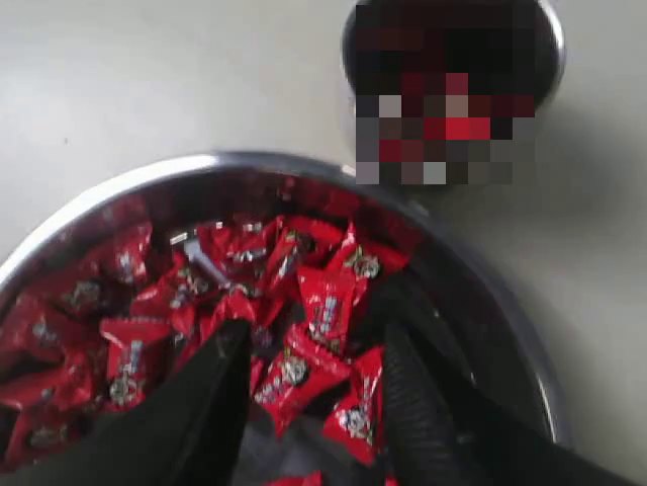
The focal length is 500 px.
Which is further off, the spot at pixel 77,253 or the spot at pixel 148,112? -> the spot at pixel 148,112
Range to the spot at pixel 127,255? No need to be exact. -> 21 cm
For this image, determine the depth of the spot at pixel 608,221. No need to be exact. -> 21 cm
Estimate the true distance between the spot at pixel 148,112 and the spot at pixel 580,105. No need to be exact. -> 20 cm
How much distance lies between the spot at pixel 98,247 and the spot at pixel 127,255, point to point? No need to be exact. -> 1 cm
